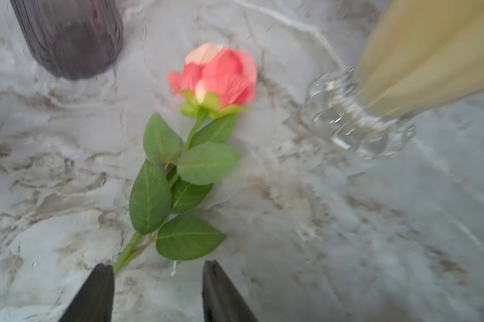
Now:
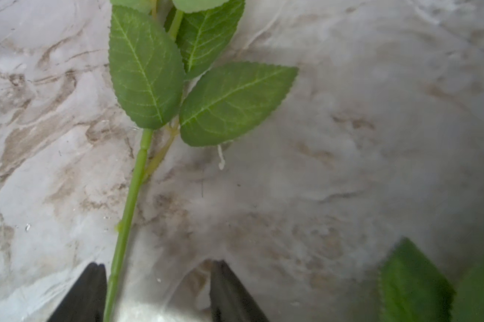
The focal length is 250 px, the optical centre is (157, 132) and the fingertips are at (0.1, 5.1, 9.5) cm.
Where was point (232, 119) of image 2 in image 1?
[186, 249]
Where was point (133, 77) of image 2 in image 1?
[141, 200]
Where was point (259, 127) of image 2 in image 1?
[201, 258]
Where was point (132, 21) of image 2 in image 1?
[152, 171]
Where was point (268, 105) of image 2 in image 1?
[205, 250]
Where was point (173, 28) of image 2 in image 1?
[172, 180]
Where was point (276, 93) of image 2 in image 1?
[211, 245]
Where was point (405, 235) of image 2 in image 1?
out of view
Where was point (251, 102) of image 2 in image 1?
[198, 244]
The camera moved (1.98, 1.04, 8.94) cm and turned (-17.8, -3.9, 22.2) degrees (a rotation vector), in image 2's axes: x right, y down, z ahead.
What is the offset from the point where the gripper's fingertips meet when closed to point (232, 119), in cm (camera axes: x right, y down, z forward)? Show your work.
In image 1: (186, 249)
Lens distortion: small, but non-square pixels can throw off triangulation
Estimated depth ≈ 9.7 cm
Right of the camera = (x − centre x) × depth / focal length = (232 − 157) × 9.7 / 250 = 2.9 cm
Down from the camera = (y − centre y) × depth / focal length = (119 − 132) × 9.7 / 250 = -0.5 cm
From the fingertips = (right, down, depth) − fingertips = (2.9, -0.5, 9.7) − (0.1, 5.1, 9.5) = (2.8, -5.6, 0.2) cm
Between the fingers? no
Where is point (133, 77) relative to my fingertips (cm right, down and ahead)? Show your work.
In image 1: (141, 200)
Lens distortion: small, but non-square pixels can throw off triangulation
Estimated depth ≈ 11.2 cm
Right of the camera ≈ -1.1 cm
Down from the camera ≈ -2.3 cm
From the fingertips = (right, down, depth) − fingertips = (-1.1, -2.3, 11.2) − (0.1, 5.1, 9.5) = (-1.2, -7.4, 1.7) cm
Between the fingers? no
